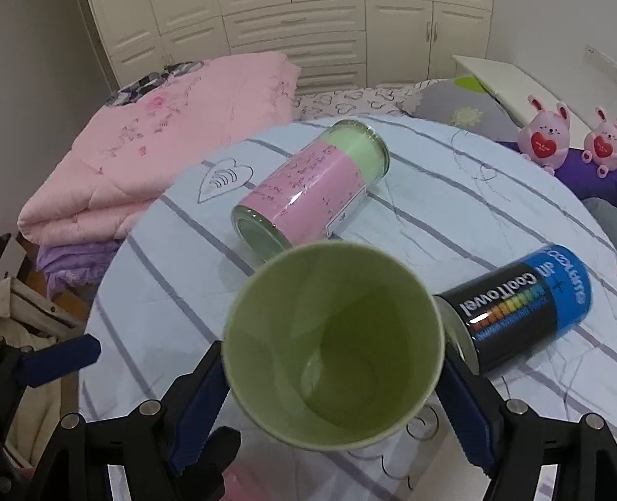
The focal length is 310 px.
Operator: How far into the scene is the point at <375, 310>, counting from the camera? I need it in mm. No need to be exact. Answer in JSON.
Robot: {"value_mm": 133}
Operator: How far into the scene is the point at <179, 95>, counting from the camera? I need it in mm. No need to be exact. Answer in JSON.
Robot: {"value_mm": 918}
Operator: How far into the scene is the point at <350, 331>, counting from the camera? I need it in mm. No need to be exact. Answer in JSON.
Robot: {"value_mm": 151}
Operator: How far into the scene is the point at <512, 394>, counting from the camera? I need it in mm. No need to be exact. Answer in JSON.
Robot: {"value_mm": 155}
